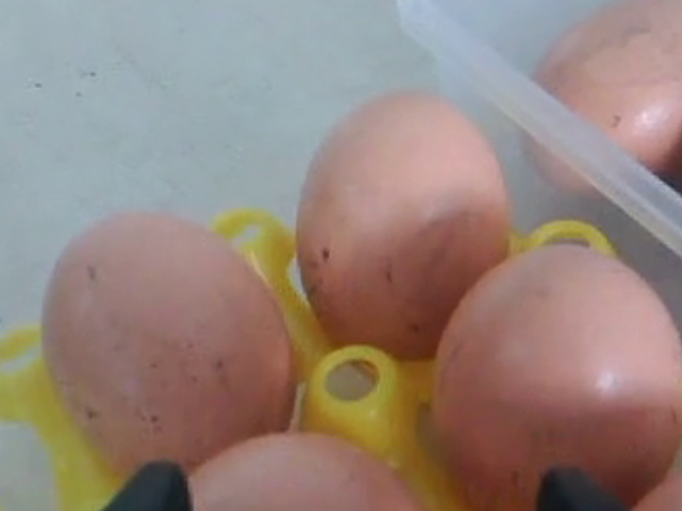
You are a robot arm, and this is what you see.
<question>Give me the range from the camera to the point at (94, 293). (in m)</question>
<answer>0.178</answer>
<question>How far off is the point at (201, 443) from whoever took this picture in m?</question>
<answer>0.177</answer>
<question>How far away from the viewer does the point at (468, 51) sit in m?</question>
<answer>0.218</answer>
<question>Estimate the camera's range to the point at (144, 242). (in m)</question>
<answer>0.181</answer>
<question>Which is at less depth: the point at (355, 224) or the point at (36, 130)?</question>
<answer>point at (355, 224)</answer>
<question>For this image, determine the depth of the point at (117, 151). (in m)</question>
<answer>0.310</answer>
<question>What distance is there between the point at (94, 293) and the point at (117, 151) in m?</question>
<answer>0.139</answer>
